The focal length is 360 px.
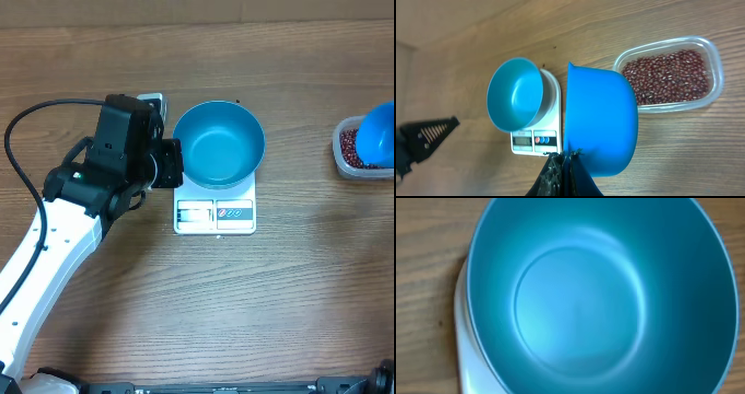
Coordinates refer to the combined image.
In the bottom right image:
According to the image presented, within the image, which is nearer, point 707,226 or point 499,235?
point 499,235

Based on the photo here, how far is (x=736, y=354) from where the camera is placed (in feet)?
1.145

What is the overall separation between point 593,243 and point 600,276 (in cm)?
2.4

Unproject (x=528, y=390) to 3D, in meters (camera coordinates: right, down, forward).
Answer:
(-0.024, 0.053, 0.195)

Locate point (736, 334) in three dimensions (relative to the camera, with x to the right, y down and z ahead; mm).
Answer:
(102, 24, 216)

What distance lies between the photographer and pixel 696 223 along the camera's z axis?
0.232 m

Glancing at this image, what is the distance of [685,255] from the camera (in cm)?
24.4

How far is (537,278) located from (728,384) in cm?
22.1

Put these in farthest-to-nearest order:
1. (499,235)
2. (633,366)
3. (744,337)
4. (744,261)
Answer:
(744,261), (744,337), (633,366), (499,235)

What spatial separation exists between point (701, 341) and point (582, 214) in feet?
0.385

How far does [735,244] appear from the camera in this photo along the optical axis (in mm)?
382

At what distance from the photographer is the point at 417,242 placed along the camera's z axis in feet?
0.859

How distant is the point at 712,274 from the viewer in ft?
0.766

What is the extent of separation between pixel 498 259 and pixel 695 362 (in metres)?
0.140

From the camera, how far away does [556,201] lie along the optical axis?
232mm

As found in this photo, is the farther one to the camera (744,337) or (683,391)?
(744,337)

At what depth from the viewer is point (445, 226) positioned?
0.272 m
